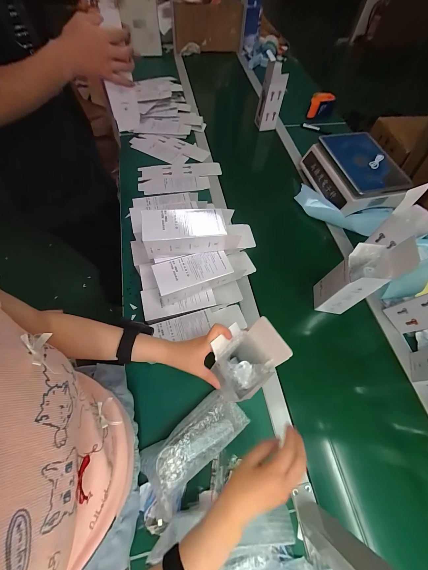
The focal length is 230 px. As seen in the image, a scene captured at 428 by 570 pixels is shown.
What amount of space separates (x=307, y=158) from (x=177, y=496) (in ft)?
3.254

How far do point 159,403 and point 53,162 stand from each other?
69.5 cm

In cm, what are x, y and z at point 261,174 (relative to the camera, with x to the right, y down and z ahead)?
(21.6, -50.1, 105.6)

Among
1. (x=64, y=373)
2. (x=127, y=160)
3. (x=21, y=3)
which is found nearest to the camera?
(x=64, y=373)

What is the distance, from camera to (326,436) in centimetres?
74.7

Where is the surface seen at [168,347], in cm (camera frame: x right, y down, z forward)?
(-7.8, 10.6, 39.7)

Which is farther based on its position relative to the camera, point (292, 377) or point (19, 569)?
point (292, 377)

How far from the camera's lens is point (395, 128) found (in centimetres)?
137.2

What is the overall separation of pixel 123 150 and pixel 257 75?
2.974ft

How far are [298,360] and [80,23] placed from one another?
999 millimetres

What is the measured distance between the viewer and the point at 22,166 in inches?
25.23

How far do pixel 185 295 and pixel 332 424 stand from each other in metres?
0.649

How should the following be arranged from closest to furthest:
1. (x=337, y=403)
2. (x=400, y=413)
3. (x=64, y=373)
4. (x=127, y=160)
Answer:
(x=64, y=373) < (x=400, y=413) < (x=337, y=403) < (x=127, y=160)

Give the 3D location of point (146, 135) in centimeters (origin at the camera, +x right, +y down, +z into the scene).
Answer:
(-26.1, -57.6, 89.9)

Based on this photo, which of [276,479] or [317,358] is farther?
[317,358]

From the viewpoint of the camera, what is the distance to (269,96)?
854 mm

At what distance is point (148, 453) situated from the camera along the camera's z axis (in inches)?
16.83

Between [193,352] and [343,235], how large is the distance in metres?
0.619

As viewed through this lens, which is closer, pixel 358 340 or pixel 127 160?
pixel 358 340

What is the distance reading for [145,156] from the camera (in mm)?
858

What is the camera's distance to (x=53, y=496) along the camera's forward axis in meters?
0.176

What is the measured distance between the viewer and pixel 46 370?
0.683 ft

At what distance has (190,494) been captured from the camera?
0.427m
